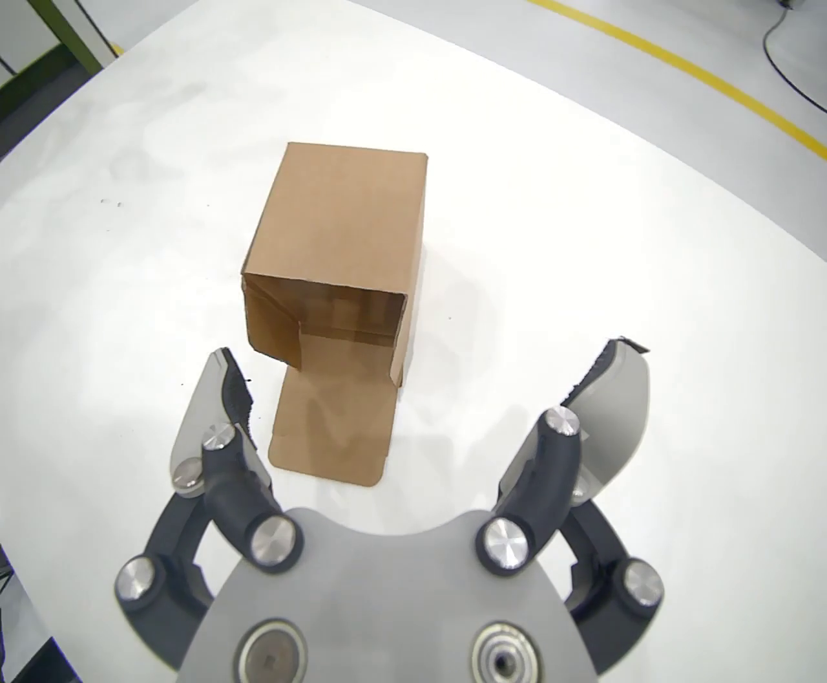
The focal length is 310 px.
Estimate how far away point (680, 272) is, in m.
0.217
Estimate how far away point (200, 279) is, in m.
0.254
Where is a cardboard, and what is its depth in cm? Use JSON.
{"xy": [331, 266], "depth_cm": 14.0}
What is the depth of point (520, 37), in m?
1.201
